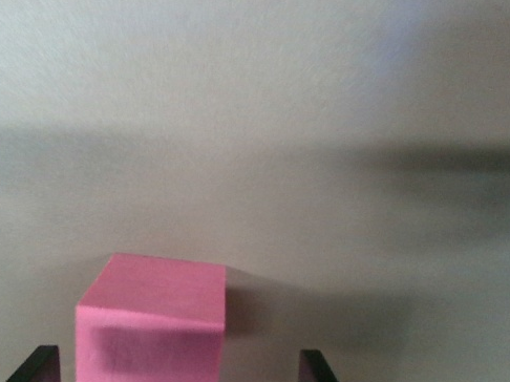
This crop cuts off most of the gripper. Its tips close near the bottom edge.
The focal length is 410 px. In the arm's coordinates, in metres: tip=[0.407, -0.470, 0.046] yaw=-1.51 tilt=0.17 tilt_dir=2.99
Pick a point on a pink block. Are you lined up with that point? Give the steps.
Pink block: pixel (152, 312)
Going straight down, the gripper lands at: (180, 368)
Offset right in the image ≈ -0.011 m
Offset up in the image ≈ 0.024 m
Image right, in the arm's axes = (cos(yaw), sin(yaw)) = (cos(-1.51), sin(-1.51)) = (0.061, -0.998)
Image up, in the arm's axes = (-sin(yaw), cos(yaw)) = (0.998, 0.061)
Move = offset right × image right + offset up × image up = -0.011 × (0.061, -0.998) + 0.024 × (0.998, 0.061) = (0.023, 0.012) m
Target = tip + move = (0.407, -0.470) + (0.023, 0.012) = (0.430, -0.458) m
Length of the move = √(0.023² + 0.012²) = 0.026 m
Lined up (within 0.02 m)? 0.026 ≥ 0.02, so no
